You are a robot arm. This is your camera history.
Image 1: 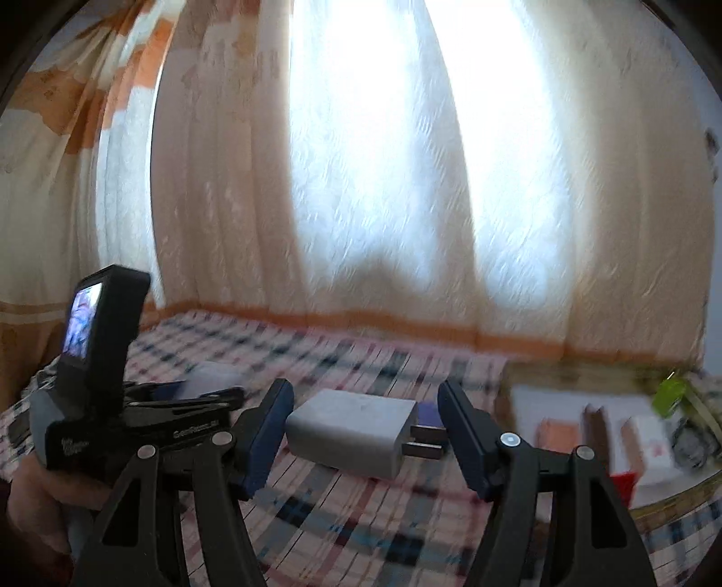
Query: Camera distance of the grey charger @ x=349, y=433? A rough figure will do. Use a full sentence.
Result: From the lens, the grey charger @ x=349, y=433 is about 91 millimeters away.
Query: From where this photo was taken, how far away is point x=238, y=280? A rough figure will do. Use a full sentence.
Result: In camera coordinates, point x=238, y=280 has a depth of 503 millimeters.
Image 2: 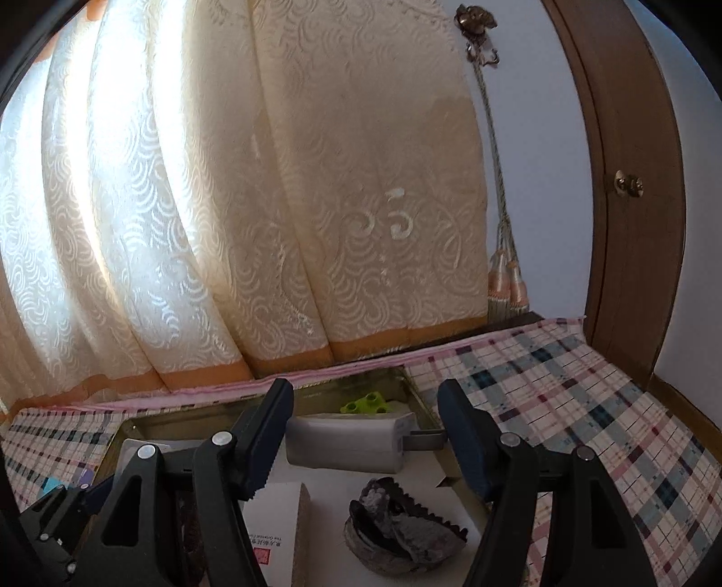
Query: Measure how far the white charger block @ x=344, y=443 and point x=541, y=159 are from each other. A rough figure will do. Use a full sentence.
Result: A straight line from the white charger block @ x=344, y=443 to point x=541, y=159 would be 464 millimeters long.
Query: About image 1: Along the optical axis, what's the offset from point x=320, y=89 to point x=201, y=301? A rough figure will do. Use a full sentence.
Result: The offset in depth of point x=201, y=301 relative to point x=320, y=89 is 249 millimeters.
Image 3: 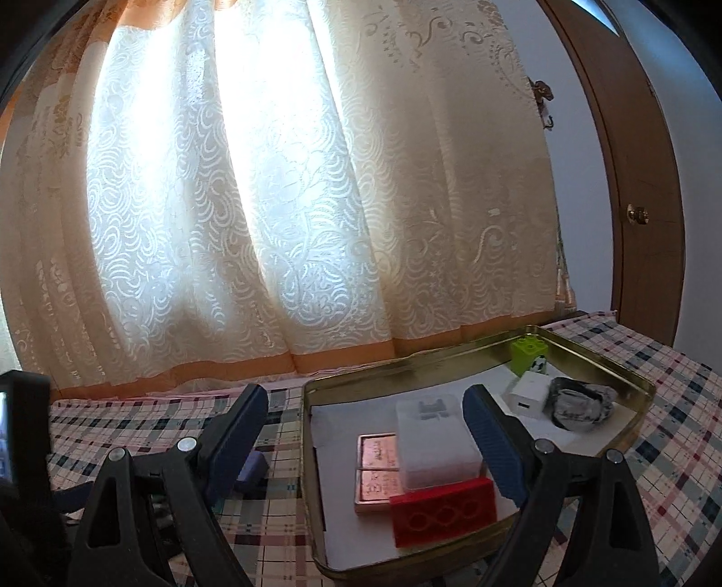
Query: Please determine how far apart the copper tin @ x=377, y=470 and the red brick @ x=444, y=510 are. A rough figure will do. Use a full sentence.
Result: distance from the copper tin @ x=377, y=470 to the red brick @ x=444, y=510 is roughly 63 millimeters
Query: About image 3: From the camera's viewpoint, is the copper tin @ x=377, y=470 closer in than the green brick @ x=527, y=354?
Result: Yes.
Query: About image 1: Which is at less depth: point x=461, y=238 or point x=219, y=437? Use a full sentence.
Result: Of point x=461, y=238 and point x=219, y=437, the one in front from the camera's view is point x=219, y=437.
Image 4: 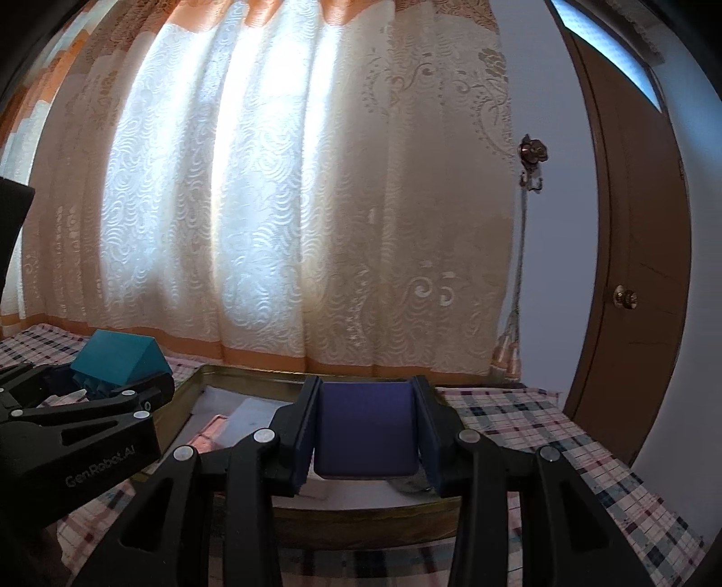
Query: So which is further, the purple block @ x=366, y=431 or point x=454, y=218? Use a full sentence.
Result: Comparing how far the purple block @ x=366, y=431 and point x=454, y=218 are from the camera, the farther is point x=454, y=218.
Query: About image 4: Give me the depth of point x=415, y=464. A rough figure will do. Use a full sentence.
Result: The distance from the camera to point x=415, y=464 is 88 millimeters.
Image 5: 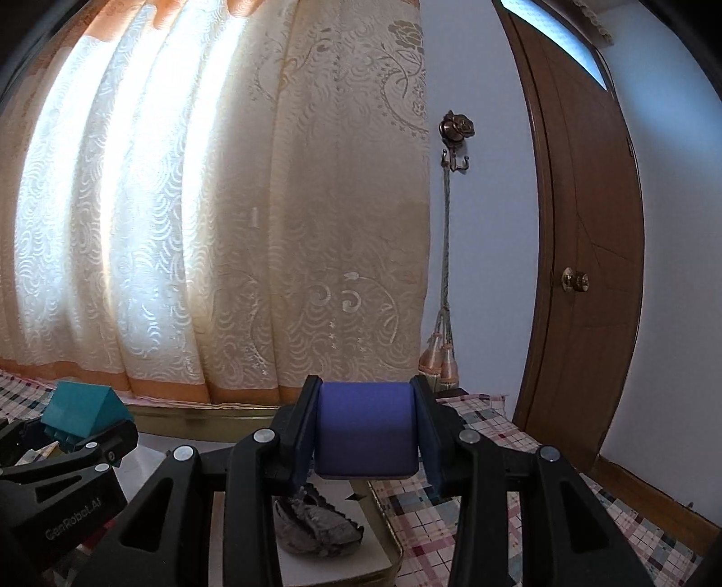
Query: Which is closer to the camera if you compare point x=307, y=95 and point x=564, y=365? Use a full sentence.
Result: Point x=307, y=95 and point x=564, y=365 differ in depth, and the closer of them is point x=307, y=95.
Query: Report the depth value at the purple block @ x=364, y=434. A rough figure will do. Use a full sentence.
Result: Relative to the camera, the purple block @ x=364, y=434 sits at a depth of 94 millimeters.
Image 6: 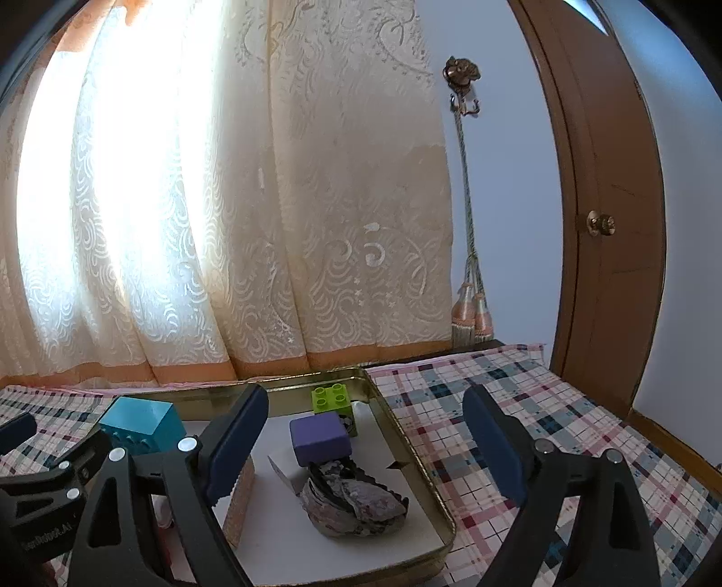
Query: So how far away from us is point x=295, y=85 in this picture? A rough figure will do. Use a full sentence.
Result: The z-distance from the camera to point x=295, y=85 is 233 millimeters.
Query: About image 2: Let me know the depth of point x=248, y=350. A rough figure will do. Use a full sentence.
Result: From the look of it, point x=248, y=350 is 306 millimeters from the camera.
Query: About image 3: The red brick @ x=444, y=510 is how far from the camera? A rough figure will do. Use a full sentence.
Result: Relative to the camera, the red brick @ x=444, y=510 sits at a depth of 125 millimeters.
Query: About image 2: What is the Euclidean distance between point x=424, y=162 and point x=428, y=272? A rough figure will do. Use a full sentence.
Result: Point x=424, y=162 and point x=428, y=272 are 118 millimeters apart.
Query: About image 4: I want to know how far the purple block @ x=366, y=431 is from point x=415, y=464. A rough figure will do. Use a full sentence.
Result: Measured in 3D, the distance from the purple block @ x=366, y=431 to point x=415, y=464 is 22 millimeters.
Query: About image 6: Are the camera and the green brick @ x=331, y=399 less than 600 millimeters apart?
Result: Yes.
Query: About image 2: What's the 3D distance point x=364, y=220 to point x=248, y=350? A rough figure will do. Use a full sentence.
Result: The estimated distance from point x=248, y=350 to point x=364, y=220 is 197 millimeters.
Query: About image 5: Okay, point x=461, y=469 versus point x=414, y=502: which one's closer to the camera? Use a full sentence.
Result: For point x=461, y=469 versus point x=414, y=502, closer to the camera is point x=461, y=469.
